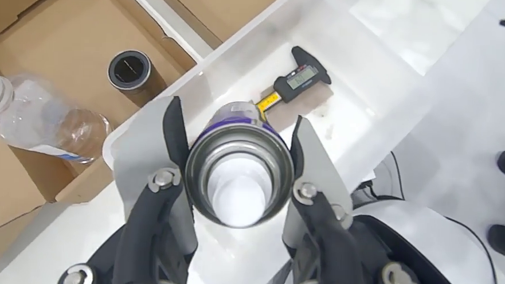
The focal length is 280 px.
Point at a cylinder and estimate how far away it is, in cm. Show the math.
Pixel: (132, 73)
Endpoints: (117, 89), (151, 63)
Size in pixels = √((151 − 117)² + (89 − 63)²) = 43 px
Real size ≈ 4.7 cm
Distance from the camera = focal length × real size / size in pixels = 280 × 4.7 / 43 = 30.6 cm
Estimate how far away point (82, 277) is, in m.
0.07
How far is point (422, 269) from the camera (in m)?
0.70
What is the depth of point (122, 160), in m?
0.10
